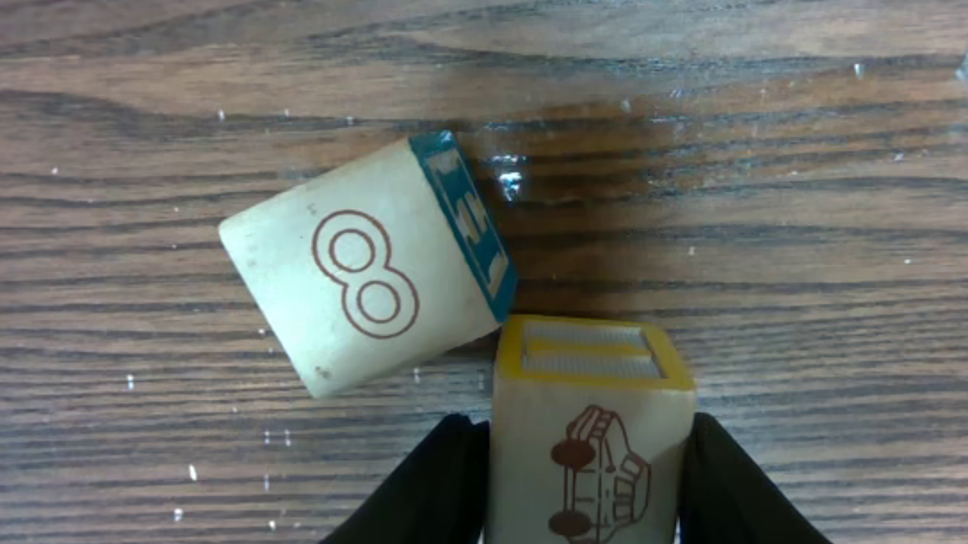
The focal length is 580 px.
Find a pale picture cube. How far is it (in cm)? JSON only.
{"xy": [371, 255], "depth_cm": 7.9}
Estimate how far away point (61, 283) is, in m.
0.113
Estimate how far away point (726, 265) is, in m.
0.110
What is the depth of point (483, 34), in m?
0.103
